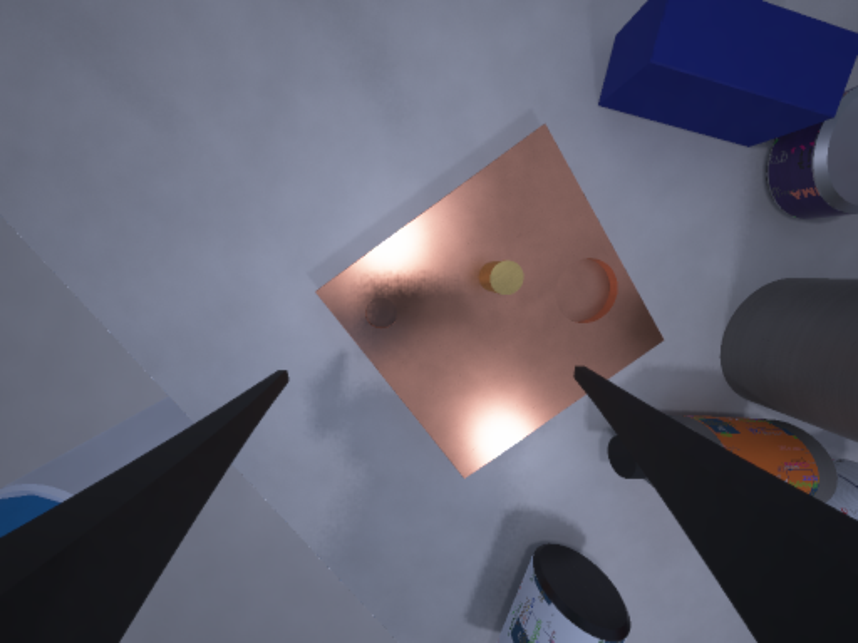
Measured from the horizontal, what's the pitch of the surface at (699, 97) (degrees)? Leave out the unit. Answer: 90
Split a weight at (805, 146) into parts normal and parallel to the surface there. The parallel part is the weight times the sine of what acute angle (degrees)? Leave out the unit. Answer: 90
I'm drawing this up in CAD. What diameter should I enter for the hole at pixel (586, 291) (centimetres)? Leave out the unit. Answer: 4.9
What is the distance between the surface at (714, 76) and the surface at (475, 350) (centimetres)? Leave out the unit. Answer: 21.5
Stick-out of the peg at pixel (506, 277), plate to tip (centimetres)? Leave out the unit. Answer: 2.9
